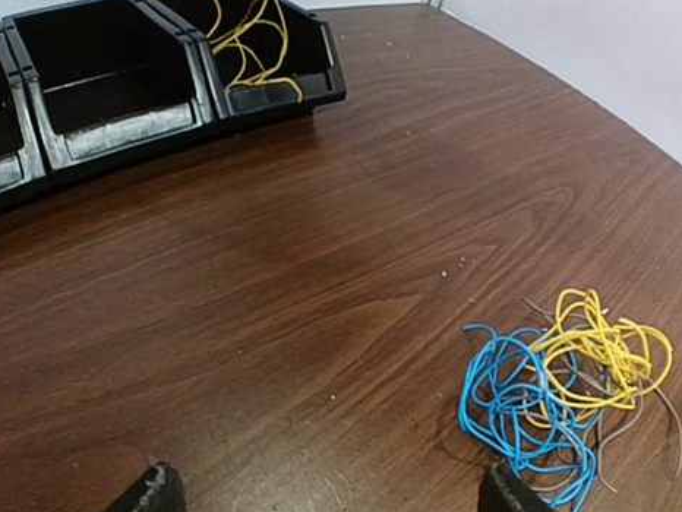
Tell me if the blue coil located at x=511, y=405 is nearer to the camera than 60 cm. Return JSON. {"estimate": true}
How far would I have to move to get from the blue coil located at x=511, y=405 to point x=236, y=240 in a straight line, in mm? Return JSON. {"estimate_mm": 186}
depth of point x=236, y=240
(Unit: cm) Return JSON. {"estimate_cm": 29.8}
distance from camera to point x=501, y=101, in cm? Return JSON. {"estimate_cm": 51.8}
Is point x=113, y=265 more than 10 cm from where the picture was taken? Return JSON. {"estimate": true}
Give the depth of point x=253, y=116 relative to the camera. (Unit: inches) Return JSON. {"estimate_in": 13.6}
